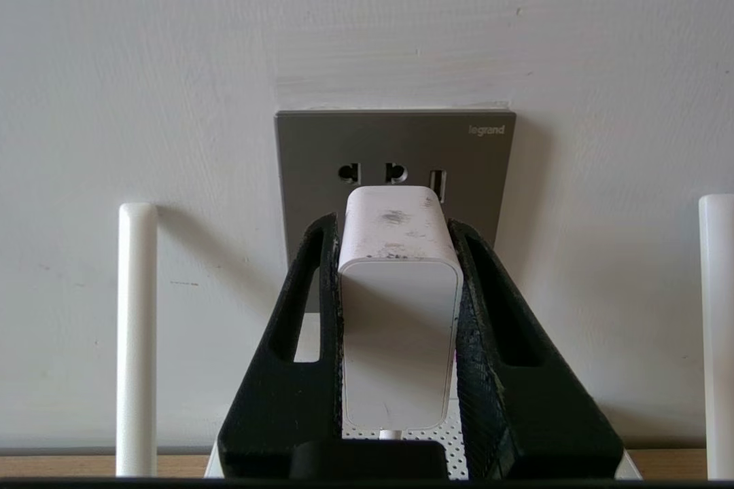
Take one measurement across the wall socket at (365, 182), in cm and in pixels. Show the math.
Actual span ≈ 8.3 cm
Edge pixels: (280, 185), (505, 179)
Span in pixels = √((505 - 280)² + (185 - 179)²) = 225 px
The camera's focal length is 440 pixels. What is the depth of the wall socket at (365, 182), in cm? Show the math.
Distance = focal length · actual span / span in pixels = 440 · 8.3 / 225 = 16.2 cm
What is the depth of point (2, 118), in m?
0.166
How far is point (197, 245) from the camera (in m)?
0.183
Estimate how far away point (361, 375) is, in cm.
11.4
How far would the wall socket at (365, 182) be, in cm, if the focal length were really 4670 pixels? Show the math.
Distance = focal length · actual span / span in pixels = 4670 · 8.3 / 225 = 172.3 cm
